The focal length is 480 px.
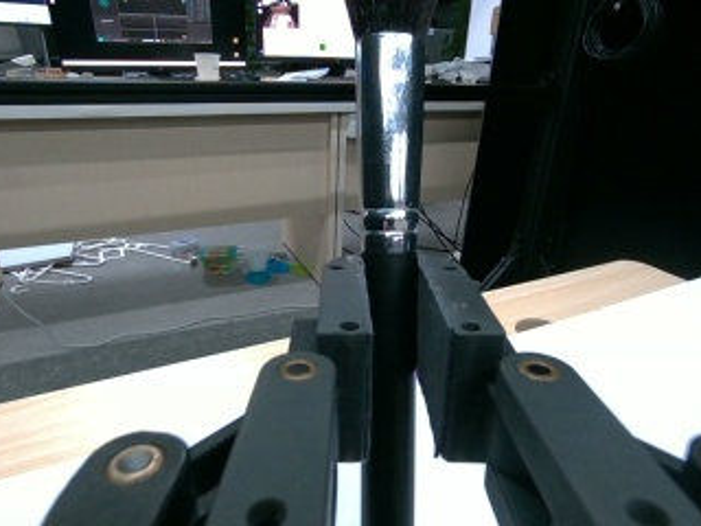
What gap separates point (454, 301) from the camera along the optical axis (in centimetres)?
8.3

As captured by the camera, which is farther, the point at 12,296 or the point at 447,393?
the point at 12,296

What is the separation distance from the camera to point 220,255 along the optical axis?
195.5 cm

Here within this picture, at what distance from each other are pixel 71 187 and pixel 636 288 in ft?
4.370

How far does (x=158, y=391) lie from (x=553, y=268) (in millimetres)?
1300

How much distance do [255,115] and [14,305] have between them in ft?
3.592

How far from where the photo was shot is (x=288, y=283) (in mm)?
1908

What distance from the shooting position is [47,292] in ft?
5.692

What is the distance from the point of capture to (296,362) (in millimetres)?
69

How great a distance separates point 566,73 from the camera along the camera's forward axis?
3.950ft

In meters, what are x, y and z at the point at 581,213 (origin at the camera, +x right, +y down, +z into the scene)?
(0.625, -0.133, 1.280)

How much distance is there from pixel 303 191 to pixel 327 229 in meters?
0.178

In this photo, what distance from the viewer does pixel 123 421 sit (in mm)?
320

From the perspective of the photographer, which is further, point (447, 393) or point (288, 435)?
point (447, 393)

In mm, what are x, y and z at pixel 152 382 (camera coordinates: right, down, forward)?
(-150, 90, 357)

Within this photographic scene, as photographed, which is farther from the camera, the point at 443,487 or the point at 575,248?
the point at 575,248

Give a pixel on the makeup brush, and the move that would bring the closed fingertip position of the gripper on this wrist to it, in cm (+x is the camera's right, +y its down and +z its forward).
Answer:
(391, 207), offset (-0.2, -1.8, -1.6)

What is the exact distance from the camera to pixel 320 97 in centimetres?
107.3
